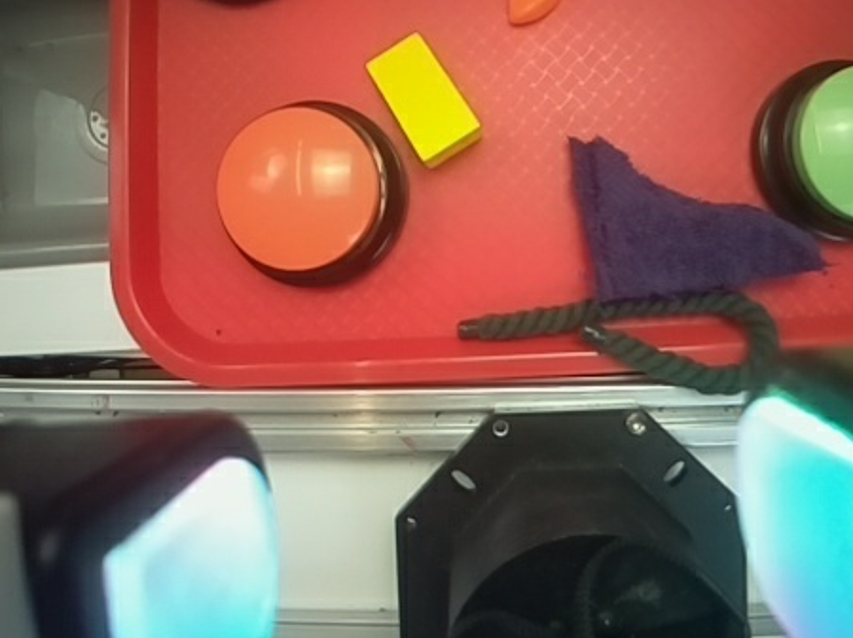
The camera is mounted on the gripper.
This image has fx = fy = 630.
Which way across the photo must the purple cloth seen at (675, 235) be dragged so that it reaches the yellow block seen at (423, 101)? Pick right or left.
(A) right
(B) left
B
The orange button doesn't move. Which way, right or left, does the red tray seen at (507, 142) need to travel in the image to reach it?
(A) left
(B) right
A
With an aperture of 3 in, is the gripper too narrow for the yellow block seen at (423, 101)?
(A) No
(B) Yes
A
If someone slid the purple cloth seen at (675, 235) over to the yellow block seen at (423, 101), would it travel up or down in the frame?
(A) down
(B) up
B
